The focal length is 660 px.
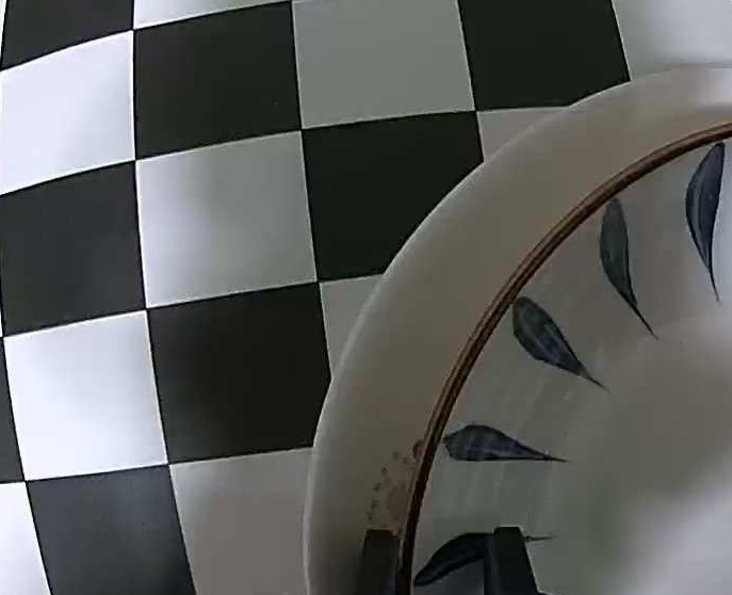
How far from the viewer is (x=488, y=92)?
0.543 feet

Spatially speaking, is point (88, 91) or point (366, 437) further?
point (88, 91)

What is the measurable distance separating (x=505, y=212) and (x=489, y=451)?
4.4 centimetres

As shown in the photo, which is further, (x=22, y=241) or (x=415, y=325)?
(x=22, y=241)

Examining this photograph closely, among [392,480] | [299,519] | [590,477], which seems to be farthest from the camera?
[299,519]

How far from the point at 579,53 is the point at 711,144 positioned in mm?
65

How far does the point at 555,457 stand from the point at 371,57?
112 mm

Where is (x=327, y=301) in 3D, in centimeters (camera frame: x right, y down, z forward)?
(-0.9, 0.1, 16.1)

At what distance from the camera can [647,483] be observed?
0.13 meters

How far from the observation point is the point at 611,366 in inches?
5.05

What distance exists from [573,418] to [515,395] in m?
0.02

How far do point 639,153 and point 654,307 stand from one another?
0.04 meters

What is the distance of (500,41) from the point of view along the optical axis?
16.7 cm

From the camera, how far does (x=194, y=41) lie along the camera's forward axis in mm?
169

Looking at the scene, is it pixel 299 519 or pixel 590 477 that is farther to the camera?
pixel 299 519

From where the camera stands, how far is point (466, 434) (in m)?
0.12

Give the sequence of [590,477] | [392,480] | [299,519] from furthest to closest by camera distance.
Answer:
[299,519] > [590,477] > [392,480]

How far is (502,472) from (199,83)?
126 mm

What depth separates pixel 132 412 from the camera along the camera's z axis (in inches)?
6.26

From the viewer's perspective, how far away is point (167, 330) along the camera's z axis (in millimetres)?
161

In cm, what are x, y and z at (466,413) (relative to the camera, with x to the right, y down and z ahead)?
(1.8, 2.1, 11.4)

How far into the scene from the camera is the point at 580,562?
0.429 ft

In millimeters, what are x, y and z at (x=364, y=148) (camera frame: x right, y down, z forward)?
(-1, -38, 165)
